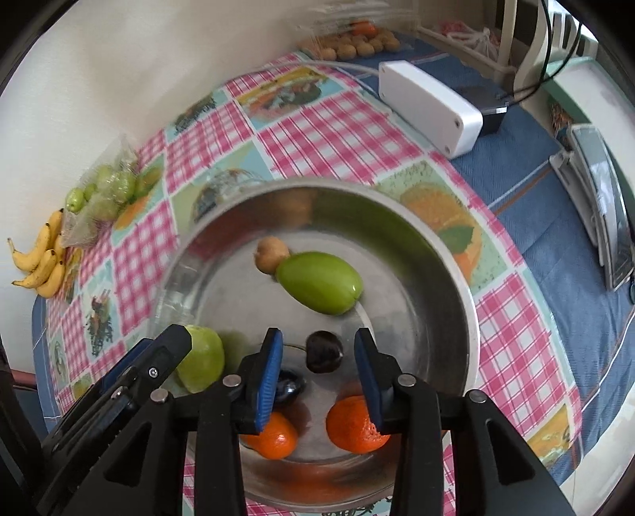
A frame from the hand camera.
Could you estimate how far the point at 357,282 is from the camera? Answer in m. Approximately 0.140 m
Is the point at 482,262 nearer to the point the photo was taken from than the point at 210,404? No
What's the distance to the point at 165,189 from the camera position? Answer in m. Approximately 0.246 m
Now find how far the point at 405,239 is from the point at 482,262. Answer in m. Approximately 0.069 m
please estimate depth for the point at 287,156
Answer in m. Approximately 0.213 m
